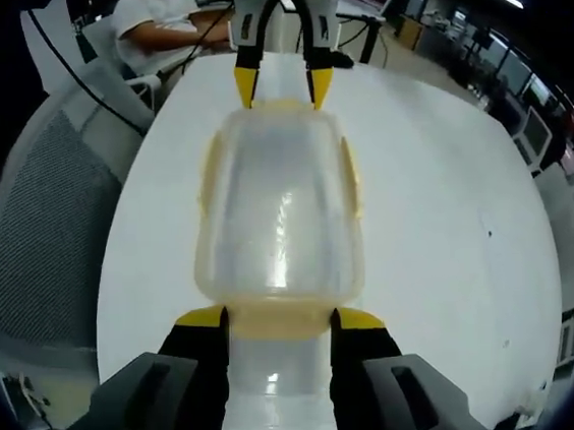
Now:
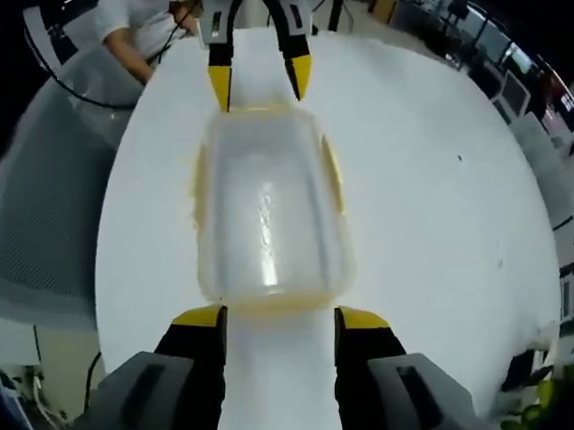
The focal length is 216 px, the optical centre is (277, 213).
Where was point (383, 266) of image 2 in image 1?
hidden
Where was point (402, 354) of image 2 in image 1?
on the gripper
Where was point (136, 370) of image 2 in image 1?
on the gripper
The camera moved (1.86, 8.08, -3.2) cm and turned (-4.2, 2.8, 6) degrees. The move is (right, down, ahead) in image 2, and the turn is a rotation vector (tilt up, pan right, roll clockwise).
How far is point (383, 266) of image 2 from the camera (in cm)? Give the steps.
Match in image 1: hidden, so can't triangulate
Depth ≈ 20.9 cm
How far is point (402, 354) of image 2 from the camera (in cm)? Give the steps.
Match in image 1: it moves with the camera, so can't triangulate
Depth ≈ 5.5 cm
